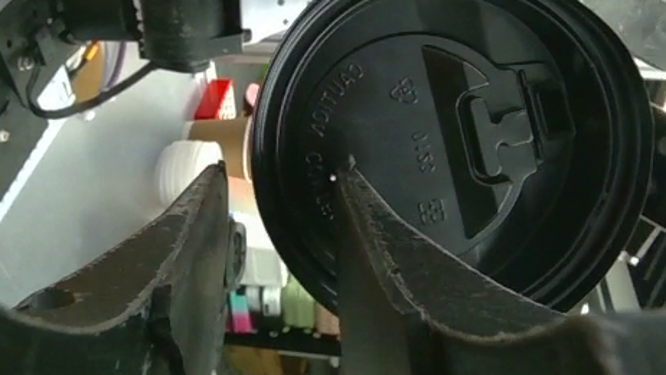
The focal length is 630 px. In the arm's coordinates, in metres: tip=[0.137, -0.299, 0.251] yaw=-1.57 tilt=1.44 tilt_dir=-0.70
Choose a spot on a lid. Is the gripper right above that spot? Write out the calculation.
Lid: at (451, 77)
Going straight down, the gripper lands: left of the picture
Offset right in the picture: about 0.007 m
Offset up in the picture: about 0.023 m
Picture right, in the arm's axes = (cos(yaw), sin(yaw)) = (cos(-1.57), sin(-1.57)) = (0.001, -1.000)
Picture up, in the arm's axes = (-sin(yaw), cos(yaw)) = (1.000, 0.001)
Move = offset right * picture right + offset up * picture up = 0.007 * (0.001, -1.000) + 0.023 * (1.000, 0.001) = (0.023, -0.007) m
Target = tip + move = (0.137, -0.299) + (0.023, -0.007) = (0.160, -0.306) m
Distance to move = sqrt(0.023^2 + (-0.007)^2) = 0.024 m
Lined up (within 0.02 m)? 0.024 >= 0.02, so no
